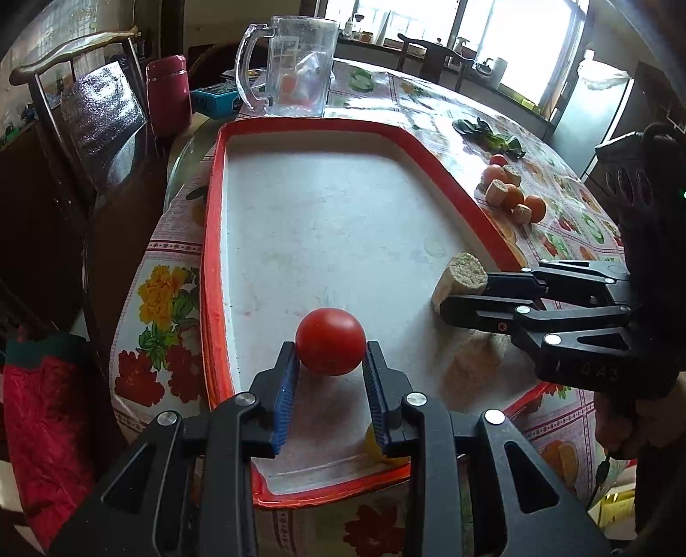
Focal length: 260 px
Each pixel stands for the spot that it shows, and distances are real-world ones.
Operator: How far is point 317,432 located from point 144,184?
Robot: 12.3 in
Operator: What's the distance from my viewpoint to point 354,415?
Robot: 4.6 in
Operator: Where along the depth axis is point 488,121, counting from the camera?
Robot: 17.6 in
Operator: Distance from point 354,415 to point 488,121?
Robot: 25.7 in
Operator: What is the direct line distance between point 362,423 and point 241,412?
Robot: 2.7 in
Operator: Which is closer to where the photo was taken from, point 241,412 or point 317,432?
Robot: point 241,412
